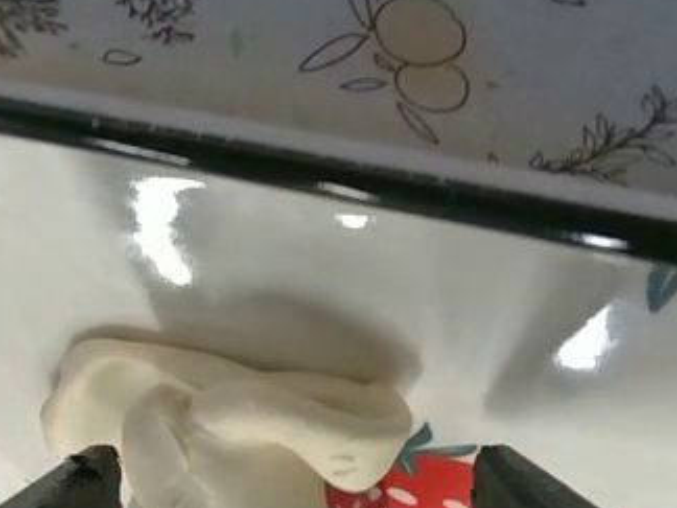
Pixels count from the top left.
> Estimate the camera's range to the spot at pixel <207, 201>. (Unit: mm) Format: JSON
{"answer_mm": 134}
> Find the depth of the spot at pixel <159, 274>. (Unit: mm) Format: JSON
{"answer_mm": 153}
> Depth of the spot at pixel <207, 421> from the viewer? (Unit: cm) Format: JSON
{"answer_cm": 15.9}
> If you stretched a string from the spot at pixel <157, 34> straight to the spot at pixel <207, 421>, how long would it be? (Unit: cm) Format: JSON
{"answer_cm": 7.2}
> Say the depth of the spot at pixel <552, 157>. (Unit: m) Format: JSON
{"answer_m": 0.111}
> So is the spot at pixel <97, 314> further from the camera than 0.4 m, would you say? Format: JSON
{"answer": false}
